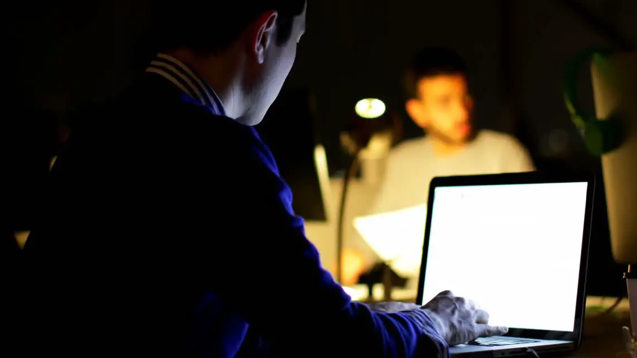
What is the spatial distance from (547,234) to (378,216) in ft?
2.64

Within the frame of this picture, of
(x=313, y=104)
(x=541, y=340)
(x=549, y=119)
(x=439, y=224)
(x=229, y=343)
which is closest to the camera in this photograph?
(x=229, y=343)

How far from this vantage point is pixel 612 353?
1088 mm

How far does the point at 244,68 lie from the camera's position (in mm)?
1019

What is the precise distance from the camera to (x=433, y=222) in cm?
130

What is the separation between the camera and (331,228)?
7.99 feet

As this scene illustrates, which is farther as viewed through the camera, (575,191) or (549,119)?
(549,119)

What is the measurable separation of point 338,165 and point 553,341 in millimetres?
3749

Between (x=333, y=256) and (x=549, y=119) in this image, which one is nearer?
(x=333, y=256)

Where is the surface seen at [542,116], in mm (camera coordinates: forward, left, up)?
(5472, -1704, 472)

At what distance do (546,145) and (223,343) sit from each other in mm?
5128

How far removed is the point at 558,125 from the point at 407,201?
10.1ft

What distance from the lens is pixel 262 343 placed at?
1128mm

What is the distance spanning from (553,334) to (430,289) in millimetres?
239

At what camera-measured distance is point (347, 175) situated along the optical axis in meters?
2.15

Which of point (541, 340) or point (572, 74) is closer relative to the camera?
point (541, 340)

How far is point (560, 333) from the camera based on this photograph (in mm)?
1087

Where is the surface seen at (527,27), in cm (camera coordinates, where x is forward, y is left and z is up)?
(529, -154, 111)

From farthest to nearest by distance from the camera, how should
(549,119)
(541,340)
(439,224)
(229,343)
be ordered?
(549,119), (439,224), (541,340), (229,343)

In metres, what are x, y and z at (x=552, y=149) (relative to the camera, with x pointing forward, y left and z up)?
(5.53, -1.80, 0.23)

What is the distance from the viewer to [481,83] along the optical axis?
5.26 meters

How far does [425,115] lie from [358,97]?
1990 mm

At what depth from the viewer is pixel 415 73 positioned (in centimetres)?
273
